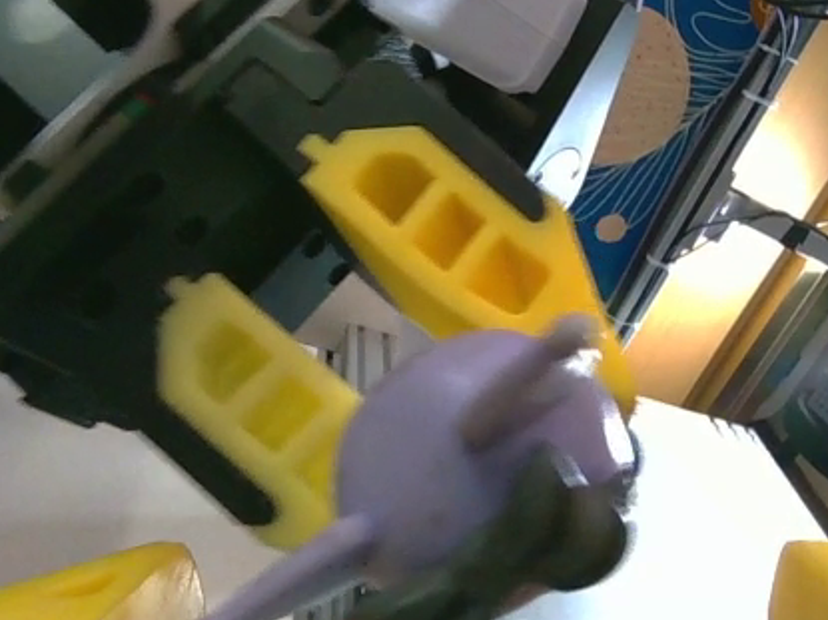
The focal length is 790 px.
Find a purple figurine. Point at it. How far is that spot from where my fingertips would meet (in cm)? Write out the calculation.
Where the fingertips would meet: pixel (485, 582), depth ≈ 9.4 cm
Purple figurine: pixel (485, 461), depth ≈ 8.8 cm
Forward = object depth - fingertip depth = 8.8 - 9.4 = -0.6 cm
Right of the fingertips ≈ 0.0 cm
Down from the fingertips ≈ -1.6 cm
Total distance = sqrt(forward^2 + right^2 + down^2) = sqrt((-0.6)^2 + 0.0^2 + (-1.6)^2) = 1.7 cm
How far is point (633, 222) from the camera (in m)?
0.855
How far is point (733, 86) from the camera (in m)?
0.777
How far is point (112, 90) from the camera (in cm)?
14.0
